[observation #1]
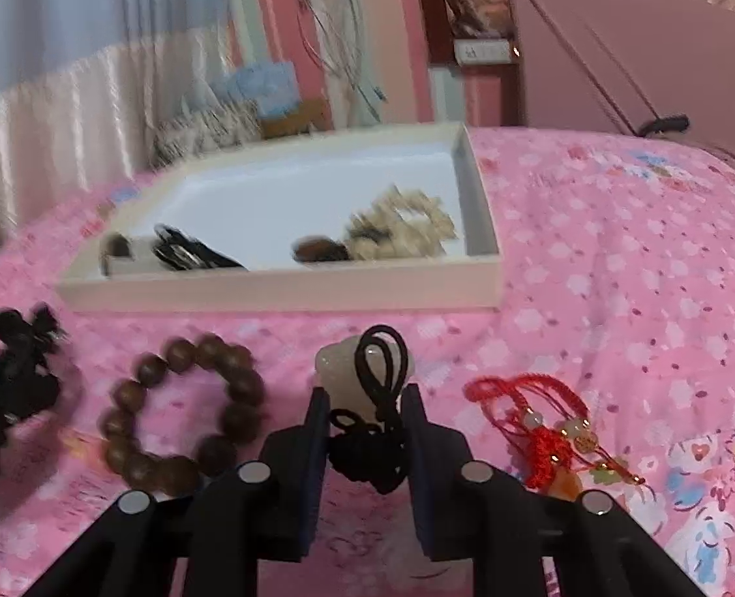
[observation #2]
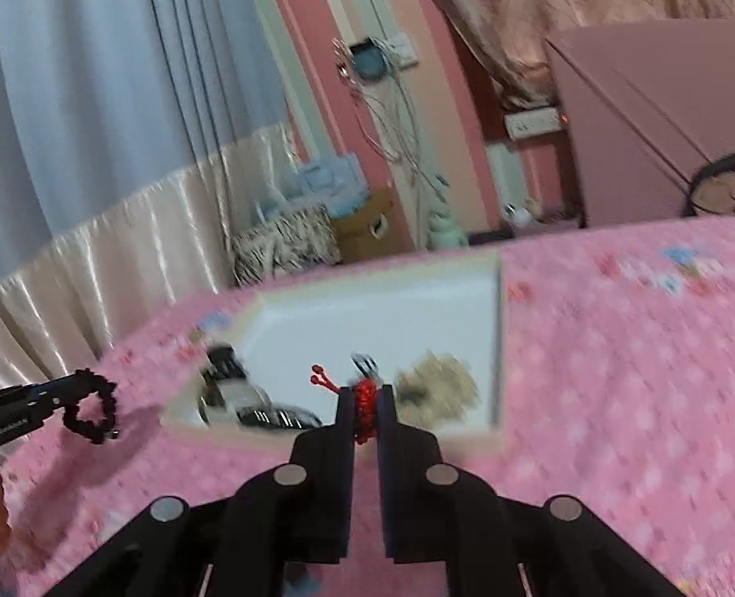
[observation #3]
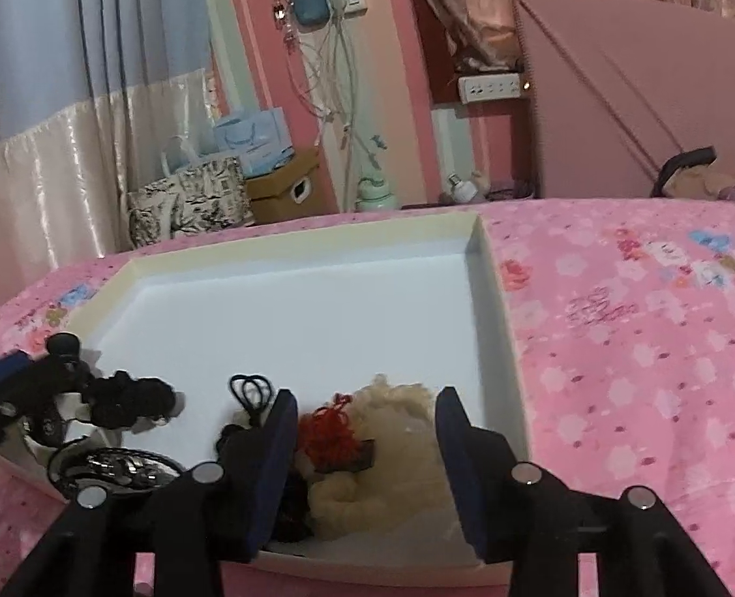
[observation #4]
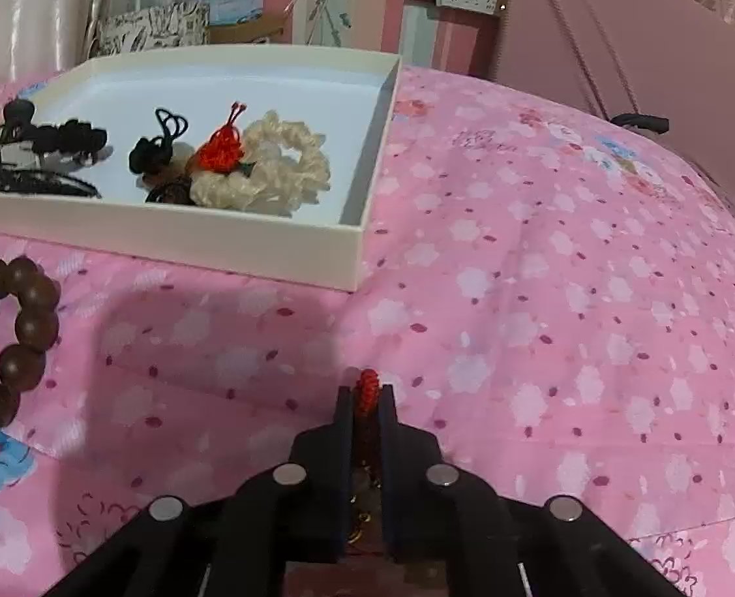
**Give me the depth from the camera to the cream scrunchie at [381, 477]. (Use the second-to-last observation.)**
Somewhere near 14.3 cm.

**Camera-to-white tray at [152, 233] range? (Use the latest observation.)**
Approximately 15.0 cm.

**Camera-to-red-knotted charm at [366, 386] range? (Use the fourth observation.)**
It's 12.1 cm away.

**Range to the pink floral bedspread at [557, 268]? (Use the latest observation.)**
I'd say 17.8 cm.

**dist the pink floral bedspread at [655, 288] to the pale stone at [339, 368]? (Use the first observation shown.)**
Best guess: 19.3 cm.

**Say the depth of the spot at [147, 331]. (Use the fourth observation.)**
Its depth is about 13.9 cm.

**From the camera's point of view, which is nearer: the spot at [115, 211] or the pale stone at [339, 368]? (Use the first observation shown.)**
the pale stone at [339, 368]

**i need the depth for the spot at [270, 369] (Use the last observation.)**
Maybe 13.6 cm.

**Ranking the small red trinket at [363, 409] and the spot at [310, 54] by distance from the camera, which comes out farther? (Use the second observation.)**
The spot at [310, 54] is the farther one.

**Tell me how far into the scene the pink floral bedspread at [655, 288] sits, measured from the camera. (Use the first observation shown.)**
The camera is 19.2 cm from the pink floral bedspread at [655, 288].

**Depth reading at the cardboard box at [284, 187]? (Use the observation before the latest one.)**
Estimated at 84.6 cm.

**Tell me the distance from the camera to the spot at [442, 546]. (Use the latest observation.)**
Approximately 6.5 cm.

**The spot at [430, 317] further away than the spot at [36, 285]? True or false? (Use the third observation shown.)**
false

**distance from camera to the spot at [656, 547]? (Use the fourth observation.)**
Roughly 9.4 cm from the viewpoint.

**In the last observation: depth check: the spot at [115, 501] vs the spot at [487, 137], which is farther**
The spot at [487, 137], by depth.

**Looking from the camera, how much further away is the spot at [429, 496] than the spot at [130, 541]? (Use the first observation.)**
Around 2.1 cm deeper.

